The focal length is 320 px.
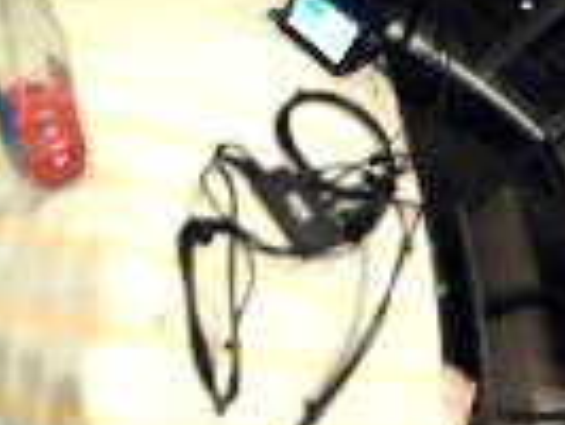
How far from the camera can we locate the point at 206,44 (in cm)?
40.7

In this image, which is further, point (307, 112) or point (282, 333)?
point (307, 112)

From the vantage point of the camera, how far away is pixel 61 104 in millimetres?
187

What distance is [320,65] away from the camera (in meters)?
0.465

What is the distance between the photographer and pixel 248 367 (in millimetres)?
228

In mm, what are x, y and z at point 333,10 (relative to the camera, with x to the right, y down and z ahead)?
(78, -276, 413)

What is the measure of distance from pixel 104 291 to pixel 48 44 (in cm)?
17.7

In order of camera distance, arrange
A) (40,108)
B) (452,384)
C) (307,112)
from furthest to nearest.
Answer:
(452,384) → (307,112) → (40,108)

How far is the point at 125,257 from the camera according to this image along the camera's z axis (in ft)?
0.766

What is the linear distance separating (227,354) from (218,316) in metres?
0.031

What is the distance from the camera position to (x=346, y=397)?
0.251 m

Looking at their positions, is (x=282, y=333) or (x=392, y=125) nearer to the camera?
(x=282, y=333)

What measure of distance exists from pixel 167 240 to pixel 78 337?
0.349ft

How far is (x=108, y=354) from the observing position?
0.193 meters

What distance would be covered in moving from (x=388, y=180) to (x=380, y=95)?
0.186m

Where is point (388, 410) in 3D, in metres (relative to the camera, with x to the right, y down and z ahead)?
(0.107, 0.175, 0.259)

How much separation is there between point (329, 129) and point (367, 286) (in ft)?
0.636

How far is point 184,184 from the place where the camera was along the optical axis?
0.285 metres

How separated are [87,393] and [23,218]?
156 millimetres

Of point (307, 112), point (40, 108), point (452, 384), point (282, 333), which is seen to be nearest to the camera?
point (40, 108)

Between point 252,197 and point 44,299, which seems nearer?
point 44,299

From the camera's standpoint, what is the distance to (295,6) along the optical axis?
0.439 m

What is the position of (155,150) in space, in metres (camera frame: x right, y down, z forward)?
(-0.117, -0.062, 0.292)
